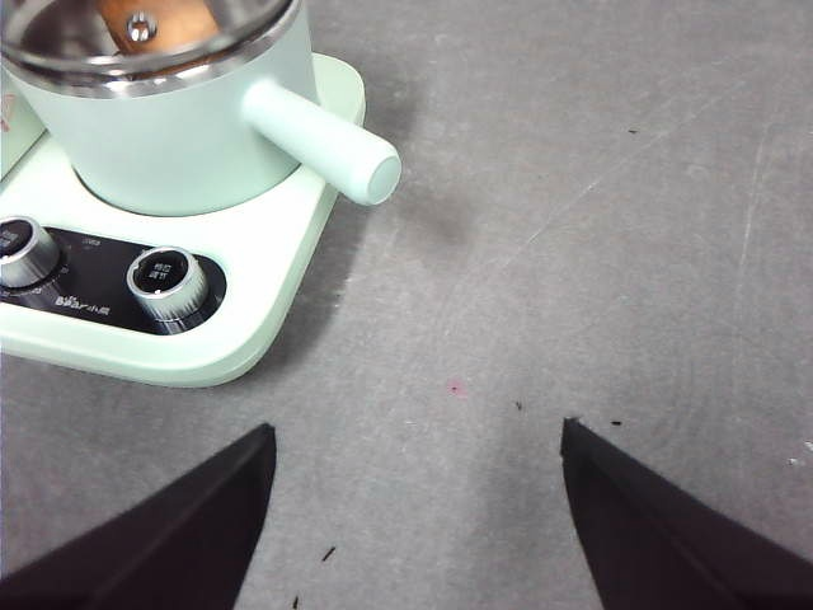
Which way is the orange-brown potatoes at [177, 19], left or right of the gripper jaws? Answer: I'd say left.
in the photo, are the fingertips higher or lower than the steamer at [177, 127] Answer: The fingertips are lower in the photo.
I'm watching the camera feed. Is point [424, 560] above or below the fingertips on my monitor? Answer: In the camera image, point [424, 560] is below the fingertips.
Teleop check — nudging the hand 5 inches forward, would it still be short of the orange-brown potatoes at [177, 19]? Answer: yep
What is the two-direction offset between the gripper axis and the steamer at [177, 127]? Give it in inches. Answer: The in-plane displacement from the gripper axis to the steamer at [177, 127] amounts to 4.6 inches left and 2.0 inches up.
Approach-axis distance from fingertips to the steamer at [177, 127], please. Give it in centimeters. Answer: About 18.7 centimeters along the axis.
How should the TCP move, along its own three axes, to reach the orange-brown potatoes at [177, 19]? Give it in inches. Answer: You'd move 4.4 inches left, 3.9 inches up and 7.5 inches forward.
